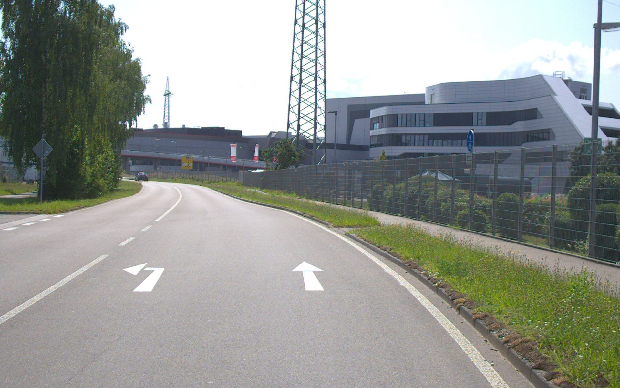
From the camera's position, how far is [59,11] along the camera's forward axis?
55903 mm

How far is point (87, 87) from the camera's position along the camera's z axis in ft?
187

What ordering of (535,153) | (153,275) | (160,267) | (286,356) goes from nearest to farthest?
(286,356)
(153,275)
(160,267)
(535,153)

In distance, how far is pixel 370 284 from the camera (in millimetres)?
15332

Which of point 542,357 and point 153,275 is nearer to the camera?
point 542,357

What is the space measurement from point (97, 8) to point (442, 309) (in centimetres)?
4939

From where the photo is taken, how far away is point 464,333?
35.0 ft

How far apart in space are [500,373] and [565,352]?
52cm

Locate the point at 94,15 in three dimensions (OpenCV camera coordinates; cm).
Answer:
(-1114, -904, 5771)

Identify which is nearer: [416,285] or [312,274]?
[416,285]

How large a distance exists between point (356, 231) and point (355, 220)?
4169mm

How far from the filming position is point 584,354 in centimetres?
842

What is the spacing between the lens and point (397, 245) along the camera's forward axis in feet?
70.0

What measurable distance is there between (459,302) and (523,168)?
13226 mm

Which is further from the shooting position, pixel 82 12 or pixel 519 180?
pixel 82 12

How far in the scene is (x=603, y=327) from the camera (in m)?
9.48

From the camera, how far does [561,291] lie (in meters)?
12.3

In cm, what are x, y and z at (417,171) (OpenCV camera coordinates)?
(391, -67, 3952)

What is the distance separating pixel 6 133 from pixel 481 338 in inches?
2097

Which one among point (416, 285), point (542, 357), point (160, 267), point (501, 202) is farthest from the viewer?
point (501, 202)

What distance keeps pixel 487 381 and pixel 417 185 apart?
104 feet

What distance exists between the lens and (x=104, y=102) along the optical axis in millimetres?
58526

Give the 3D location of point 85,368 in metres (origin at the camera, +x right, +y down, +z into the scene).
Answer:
(-1.76, 1.40, 8.75)
